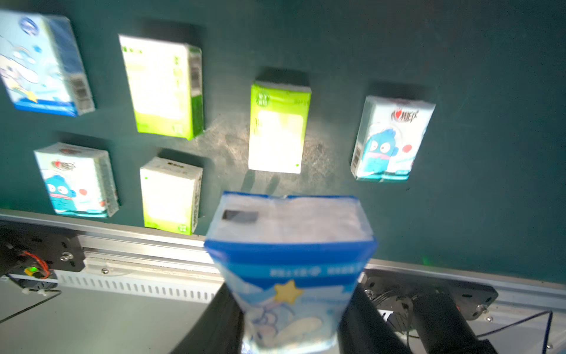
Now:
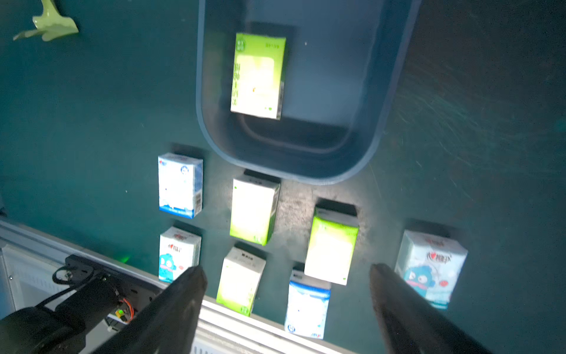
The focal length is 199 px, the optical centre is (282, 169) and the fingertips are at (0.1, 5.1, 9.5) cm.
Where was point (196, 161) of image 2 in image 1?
[53, 17]
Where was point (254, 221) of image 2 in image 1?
[167, 102]
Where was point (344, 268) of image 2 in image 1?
[296, 151]
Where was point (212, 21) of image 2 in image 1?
out of view
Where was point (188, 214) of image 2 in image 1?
[66, 110]
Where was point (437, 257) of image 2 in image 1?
[402, 116]
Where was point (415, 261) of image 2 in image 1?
[378, 126]
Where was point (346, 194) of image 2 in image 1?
[295, 57]
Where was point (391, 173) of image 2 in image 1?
[350, 12]
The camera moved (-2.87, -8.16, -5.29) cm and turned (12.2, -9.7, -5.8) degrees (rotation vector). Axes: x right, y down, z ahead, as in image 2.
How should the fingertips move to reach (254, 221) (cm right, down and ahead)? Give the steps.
Same point in image 1: (167, 102)
Lens distortion: small, but non-square pixels can throw off triangulation
Depth by eye ≈ 24.4 cm
Right of the camera ≈ -3.4 cm
Down from the camera ≈ 6.0 cm
Offset = (right, down, depth) - fingertips = (-3.4, 6.0, 24.4) - (0.1, 5.1, 9.5) = (-3.5, 0.9, 14.9) cm
Between the fingers? no
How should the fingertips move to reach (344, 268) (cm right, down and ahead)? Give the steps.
Same point in image 1: (296, 151)
Lens distortion: small, but non-square pixels can throw off triangulation
Depth by eye ≈ 23.6 cm
Right of the camera ≈ 7.4 cm
Down from the camera ≈ 11.0 cm
Offset = (right, down, depth) - fingertips = (7.4, 11.0, 23.6) - (0.1, 5.1, 9.5) = (7.3, 5.9, 14.1) cm
Between the fingers? no
